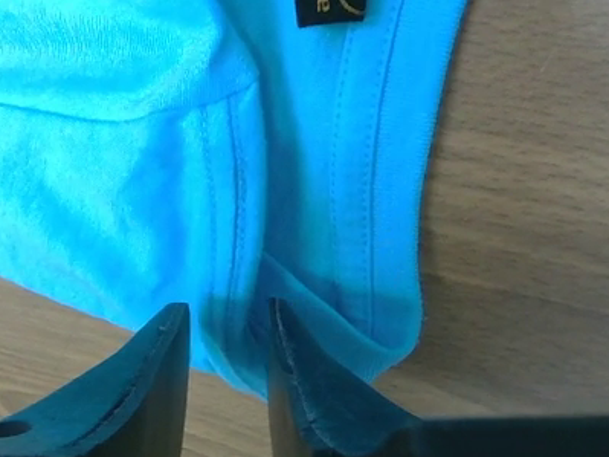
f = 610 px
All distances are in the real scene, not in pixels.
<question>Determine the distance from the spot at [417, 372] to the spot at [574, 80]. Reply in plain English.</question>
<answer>Around 7.9cm.</answer>
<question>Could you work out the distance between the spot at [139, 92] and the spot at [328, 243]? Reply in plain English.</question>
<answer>The distance is about 6.0cm.</answer>
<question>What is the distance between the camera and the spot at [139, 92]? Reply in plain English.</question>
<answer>14.6cm from the camera.</answer>
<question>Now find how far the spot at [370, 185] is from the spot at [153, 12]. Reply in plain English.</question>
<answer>~6.5cm</answer>
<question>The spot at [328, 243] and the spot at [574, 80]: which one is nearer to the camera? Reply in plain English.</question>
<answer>I'd say the spot at [574, 80].</answer>
